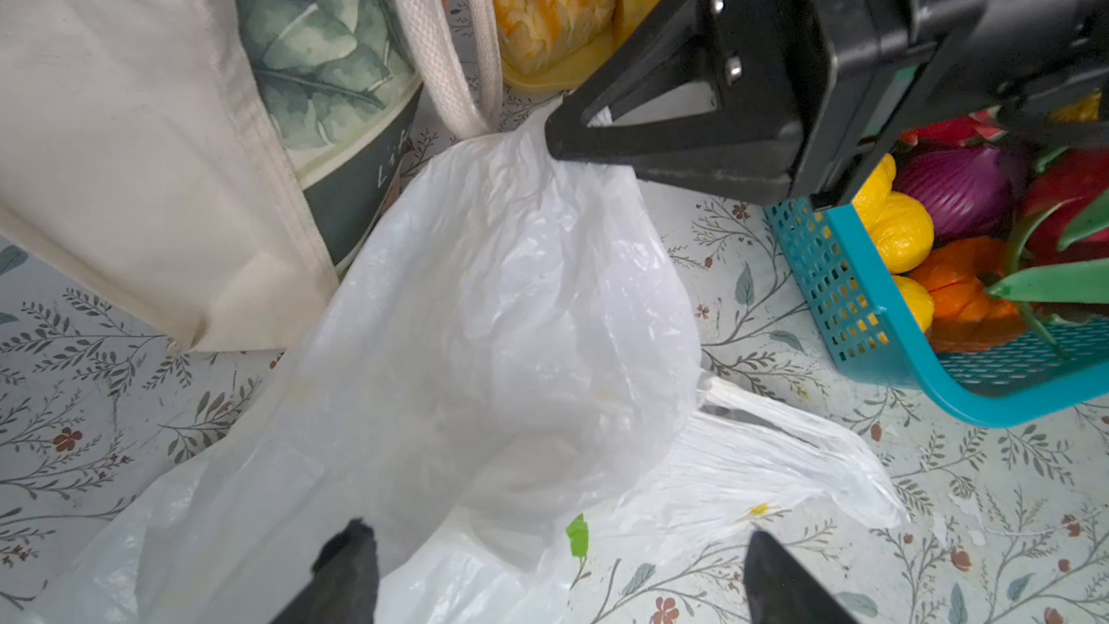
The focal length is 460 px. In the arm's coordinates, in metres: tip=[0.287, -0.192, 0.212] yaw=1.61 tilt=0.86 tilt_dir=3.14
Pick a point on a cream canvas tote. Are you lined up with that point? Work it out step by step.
Cream canvas tote: pixel (82, 101)
Where the gripper would land if it went straight down: (538, 521)
Gap right in the picture ≈ -0.164 m
Gap up in the picture ≈ 0.135 m
Picture right, in the arm's axes = (cos(yaw), sin(yaw)) = (cos(1.61), sin(1.61)) = (-0.039, 0.999)
Picture up, in the arm's axes = (-sin(yaw), cos(yaw)) = (-0.999, -0.039)
Move = gap right × picture right + gap up × picture up = -0.164 × (-0.039, 0.999) + 0.135 × (-0.999, -0.039) = (-0.128, -0.169) m
New position = tip + move = (0.287, -0.192) + (-0.128, -0.169) = (0.159, -0.361) m
Length of the move = √((-0.128)² + (-0.169)²) = 0.212 m
Lined up (within 0.02 m)? 0.212 ≥ 0.02, so no
